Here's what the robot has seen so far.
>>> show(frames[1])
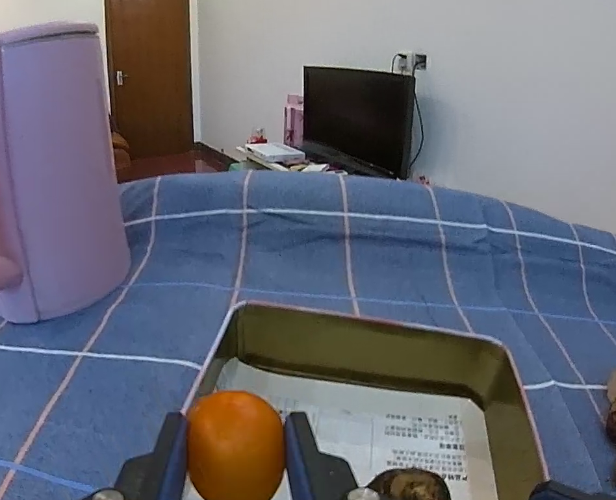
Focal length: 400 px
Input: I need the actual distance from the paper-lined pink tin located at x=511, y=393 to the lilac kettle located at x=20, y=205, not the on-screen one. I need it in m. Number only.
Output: 0.31
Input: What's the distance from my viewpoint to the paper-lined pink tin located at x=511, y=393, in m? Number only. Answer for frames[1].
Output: 0.17
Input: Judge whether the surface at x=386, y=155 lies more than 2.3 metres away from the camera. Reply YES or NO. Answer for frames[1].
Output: NO.
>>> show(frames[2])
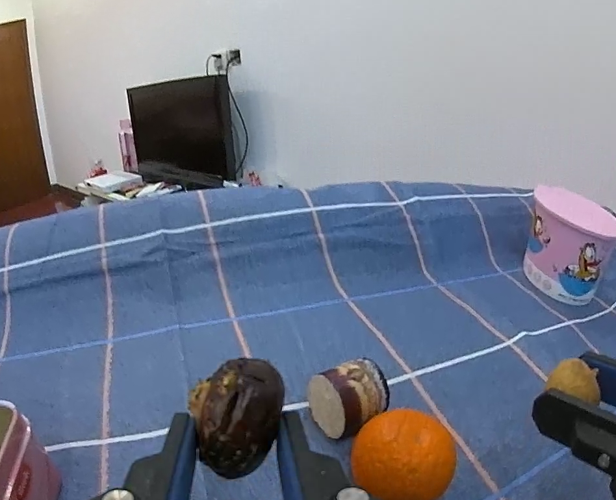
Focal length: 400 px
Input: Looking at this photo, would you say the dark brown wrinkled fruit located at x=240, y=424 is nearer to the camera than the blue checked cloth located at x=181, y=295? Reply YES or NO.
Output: YES.
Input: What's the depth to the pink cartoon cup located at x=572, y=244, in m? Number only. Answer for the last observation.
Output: 0.30
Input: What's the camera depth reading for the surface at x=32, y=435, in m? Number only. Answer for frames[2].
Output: 0.12
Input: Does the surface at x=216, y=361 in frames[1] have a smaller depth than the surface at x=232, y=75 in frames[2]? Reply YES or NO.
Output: YES.
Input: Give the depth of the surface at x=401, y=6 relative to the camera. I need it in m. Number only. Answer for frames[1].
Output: 1.53
